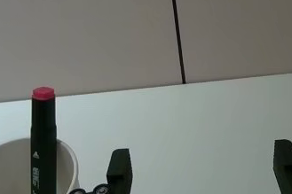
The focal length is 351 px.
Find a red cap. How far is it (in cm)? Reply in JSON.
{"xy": [43, 93], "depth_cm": 22.2}
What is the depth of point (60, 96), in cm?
47.9
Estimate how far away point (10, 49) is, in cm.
43.5
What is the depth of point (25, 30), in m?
0.423
